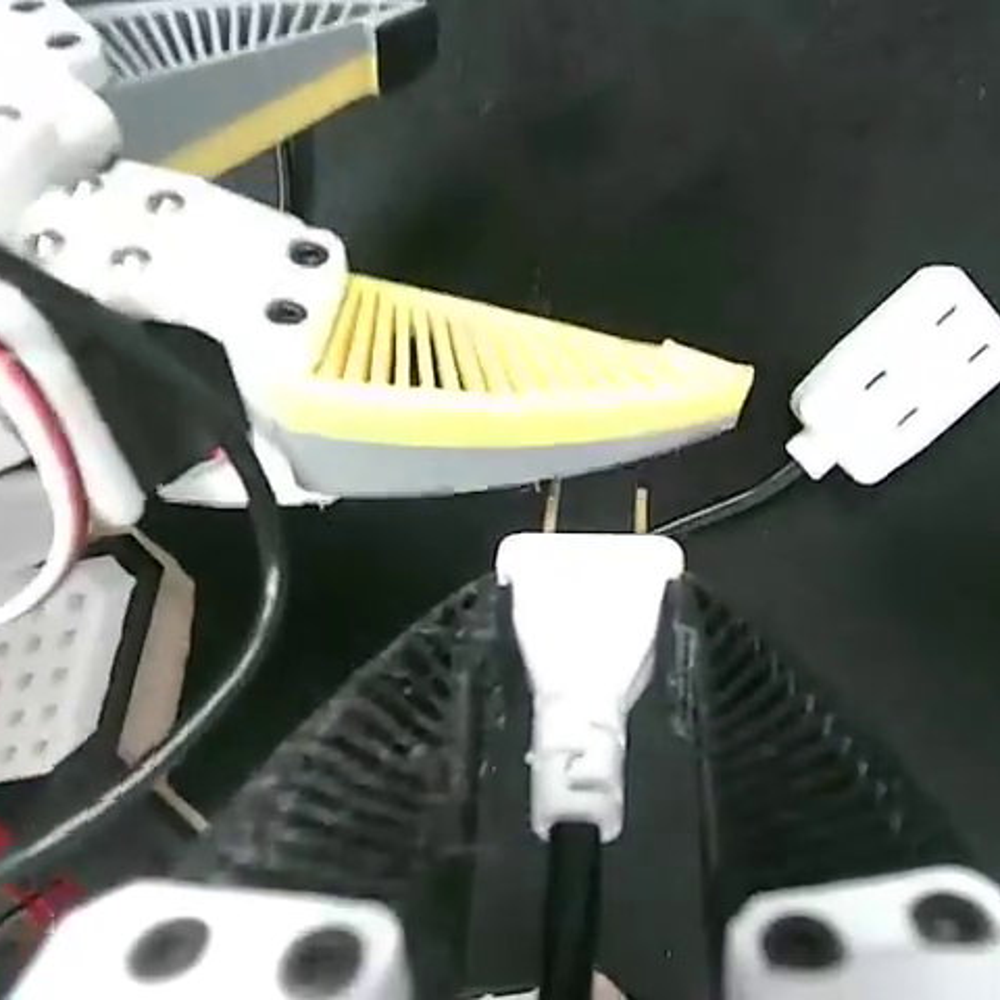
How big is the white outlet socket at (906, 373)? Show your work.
Physical size ≈ 5.8 cm
Opposite edges: (801, 468), (987, 301)
Apparent size = √((987 − 801)² + (468 − 301)²) = 250 px
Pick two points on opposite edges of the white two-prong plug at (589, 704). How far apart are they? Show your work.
Physical size ≈ 4.0 cm
Opposite edges: (589, 534), (589, 819)
Apparent size = 819 − 534 = 285 px
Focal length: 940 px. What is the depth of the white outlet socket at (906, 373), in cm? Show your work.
Distance from the camera = focal length × physical size ÷ apparent size = 940 × 5.8 ÷ 250 = 21.8 cm
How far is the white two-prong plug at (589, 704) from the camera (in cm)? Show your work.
Distance from the camera = focal length × physical size ÷ apparent size = 940 × 4.0 ÷ 285 = 13.2 cm
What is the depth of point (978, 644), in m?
0.26
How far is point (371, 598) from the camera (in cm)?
25.5
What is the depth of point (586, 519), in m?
0.25
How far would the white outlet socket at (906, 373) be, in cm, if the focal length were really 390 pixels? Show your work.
Distance from the camera = focal length × physical size ÷ apparent size = 390 × 5.8 ÷ 250 = 9.0 cm
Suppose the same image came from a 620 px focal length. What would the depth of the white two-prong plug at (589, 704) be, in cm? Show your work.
Distance from the camera = focal length × physical size ÷ apparent size = 620 × 4.0 ÷ 285 = 8.7 cm
